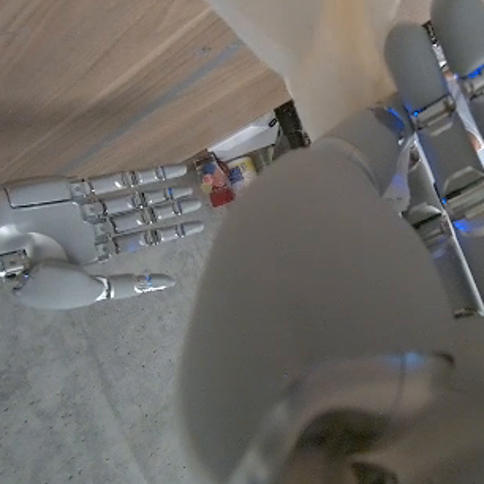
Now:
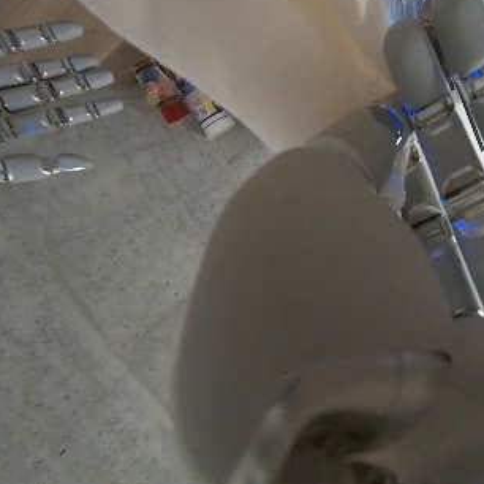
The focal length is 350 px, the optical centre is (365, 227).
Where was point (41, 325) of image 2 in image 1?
[65, 398]
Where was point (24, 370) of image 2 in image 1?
[39, 445]
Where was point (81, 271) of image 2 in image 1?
[111, 345]
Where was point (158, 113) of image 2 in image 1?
[206, 196]
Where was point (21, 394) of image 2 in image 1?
[31, 471]
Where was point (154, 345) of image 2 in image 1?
[160, 428]
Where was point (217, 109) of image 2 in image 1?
hidden
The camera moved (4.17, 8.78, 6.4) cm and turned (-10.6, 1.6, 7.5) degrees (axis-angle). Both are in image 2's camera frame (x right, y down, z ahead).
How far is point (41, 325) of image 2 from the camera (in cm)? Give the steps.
Match in image 1: (65, 398)
Lens distortion: small, but non-square pixels can throw off triangulation
Depth ≈ 69.2 cm
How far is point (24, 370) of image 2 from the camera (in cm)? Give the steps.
Match in image 1: (39, 445)
Lens distortion: small, but non-square pixels can throw off triangulation
Depth ≈ 64.7 cm
